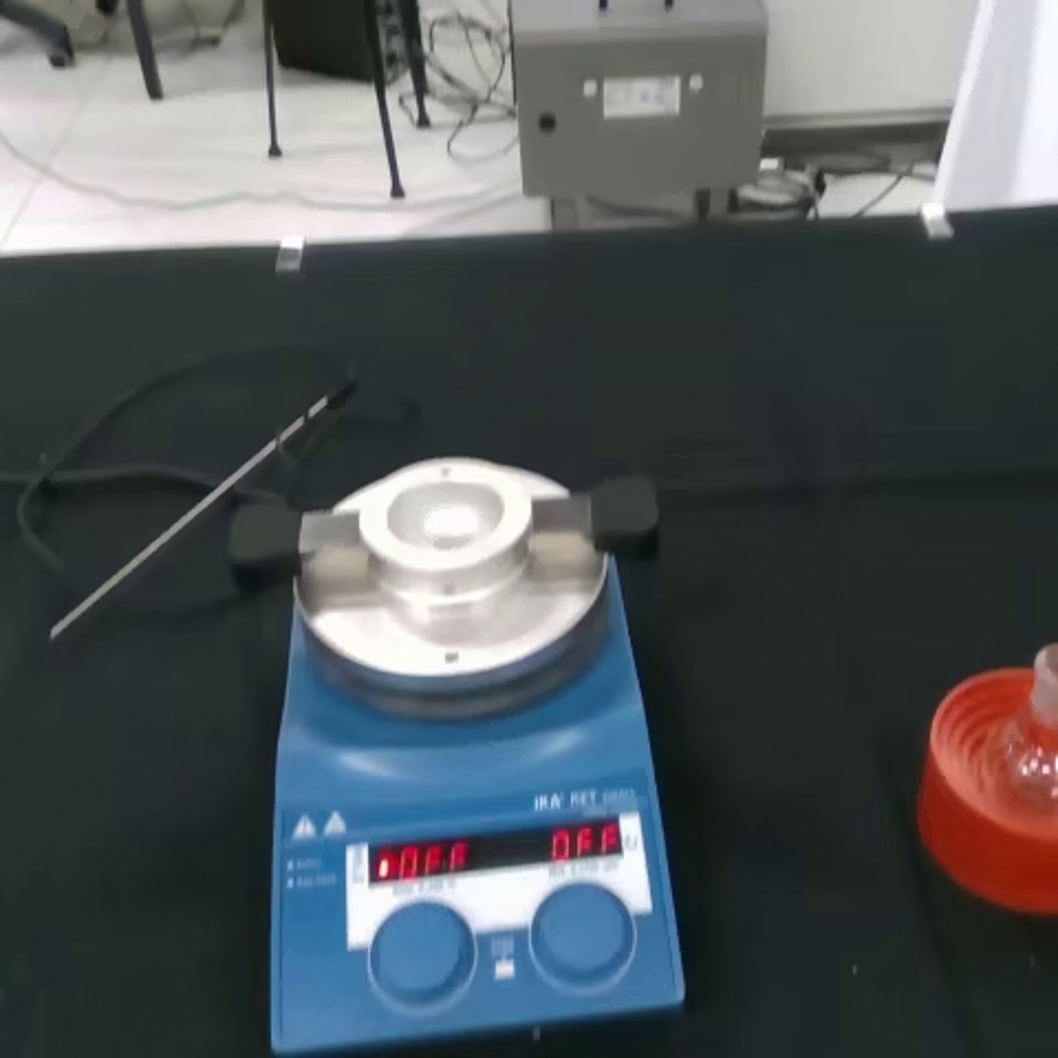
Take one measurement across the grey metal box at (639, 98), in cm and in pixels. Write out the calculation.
Real size ~ 41.4 cm
Opposite edges: (516, 98), (761, 98)
Size in the image = 761 - 516 = 245 px
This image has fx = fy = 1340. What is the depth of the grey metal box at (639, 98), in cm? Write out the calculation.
Depth = focal length * real size / size in the image = 1340 * 41.4 / 245 = 226.4 cm
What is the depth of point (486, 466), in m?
0.63
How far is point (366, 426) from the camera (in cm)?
85.8
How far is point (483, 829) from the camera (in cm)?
54.8
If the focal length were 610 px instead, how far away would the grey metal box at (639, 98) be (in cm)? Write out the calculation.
Depth = focal length * real size / size in the image = 610 * 41.4 / 245 = 103.1 cm
